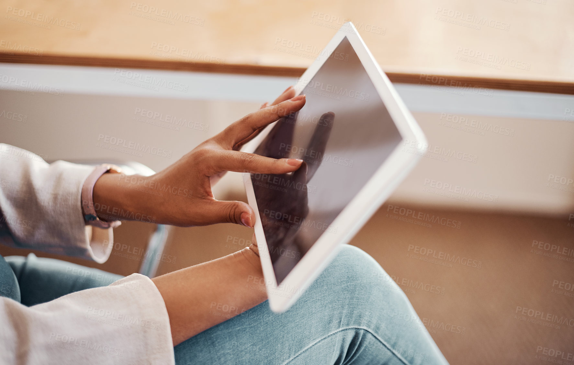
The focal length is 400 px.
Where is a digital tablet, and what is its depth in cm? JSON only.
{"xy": [332, 167], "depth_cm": 28.2}
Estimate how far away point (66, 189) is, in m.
0.391
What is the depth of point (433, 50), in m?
0.454
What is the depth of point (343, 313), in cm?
34.7
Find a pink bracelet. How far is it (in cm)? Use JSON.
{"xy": [89, 197], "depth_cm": 39.4}
